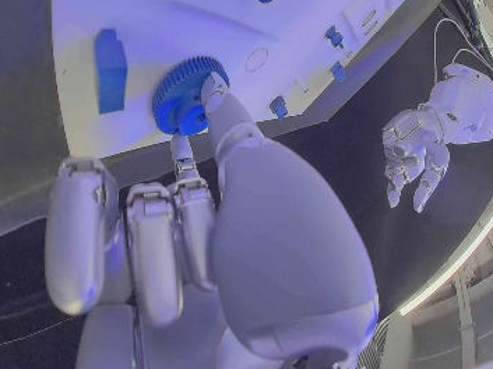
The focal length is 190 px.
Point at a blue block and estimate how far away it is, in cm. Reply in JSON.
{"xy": [109, 70], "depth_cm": 5.9}
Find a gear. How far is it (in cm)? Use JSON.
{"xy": [186, 95], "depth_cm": 11.9}
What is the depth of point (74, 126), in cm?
9.1
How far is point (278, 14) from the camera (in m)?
0.107
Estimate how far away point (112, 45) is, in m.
0.063
